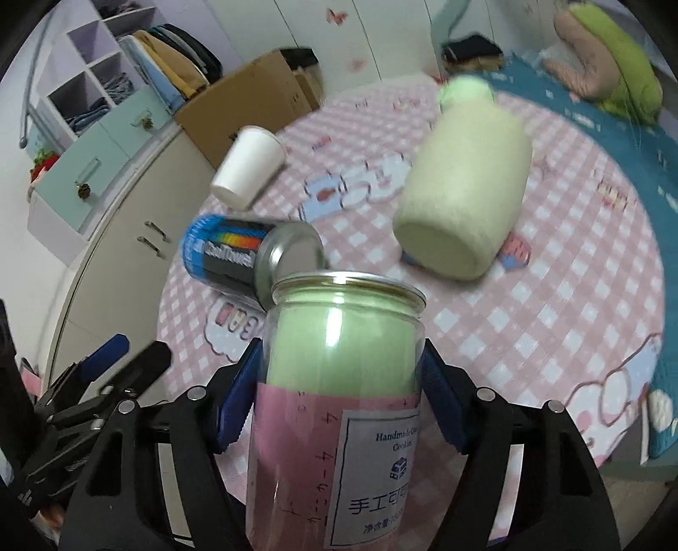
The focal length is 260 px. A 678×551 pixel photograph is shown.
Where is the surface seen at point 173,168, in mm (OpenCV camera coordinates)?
(-647, -420, 818)

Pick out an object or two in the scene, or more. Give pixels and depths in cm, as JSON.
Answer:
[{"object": "bottle", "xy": [467, 202], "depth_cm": 10.9}, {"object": "cup", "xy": [250, 169], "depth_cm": 27.1}, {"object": "jar", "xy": [339, 395], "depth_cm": 7.0}, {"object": "can", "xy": [237, 257], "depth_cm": 14.9}]

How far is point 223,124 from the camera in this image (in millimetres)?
842

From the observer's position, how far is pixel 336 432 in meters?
0.065

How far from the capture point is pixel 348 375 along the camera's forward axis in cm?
7.3

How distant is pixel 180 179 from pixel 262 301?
39.18 inches

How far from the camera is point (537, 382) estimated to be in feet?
0.343

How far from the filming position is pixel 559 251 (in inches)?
5.27

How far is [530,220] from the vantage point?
15.5cm

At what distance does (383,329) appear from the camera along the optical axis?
8.1 cm

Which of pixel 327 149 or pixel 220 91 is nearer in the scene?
pixel 327 149

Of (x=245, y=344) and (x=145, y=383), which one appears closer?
(x=145, y=383)

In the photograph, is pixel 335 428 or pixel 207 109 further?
pixel 207 109

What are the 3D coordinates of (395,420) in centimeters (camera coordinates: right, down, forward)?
(1.8, 4.5, 7.1)

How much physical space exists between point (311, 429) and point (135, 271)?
84.3 cm

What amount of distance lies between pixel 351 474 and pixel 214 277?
0.154 metres

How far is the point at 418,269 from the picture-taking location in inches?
6.76

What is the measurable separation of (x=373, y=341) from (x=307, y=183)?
0.776 ft
